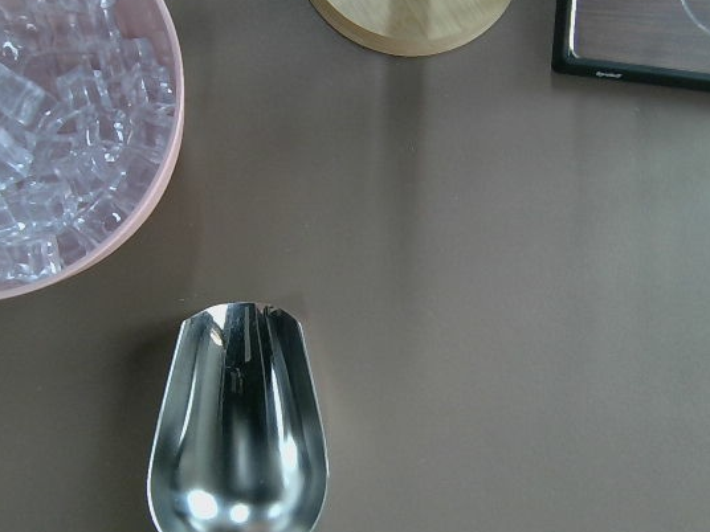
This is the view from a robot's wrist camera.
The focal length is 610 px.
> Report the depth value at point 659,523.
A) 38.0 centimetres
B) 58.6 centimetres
A
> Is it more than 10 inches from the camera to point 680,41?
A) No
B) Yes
B
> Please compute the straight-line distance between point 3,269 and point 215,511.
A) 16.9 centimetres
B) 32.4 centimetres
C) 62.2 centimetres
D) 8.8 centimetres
A
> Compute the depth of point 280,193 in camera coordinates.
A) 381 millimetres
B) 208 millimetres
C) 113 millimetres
A
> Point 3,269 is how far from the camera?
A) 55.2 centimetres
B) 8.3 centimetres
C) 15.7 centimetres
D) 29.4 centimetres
D
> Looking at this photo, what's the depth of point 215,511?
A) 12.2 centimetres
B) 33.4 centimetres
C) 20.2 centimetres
B
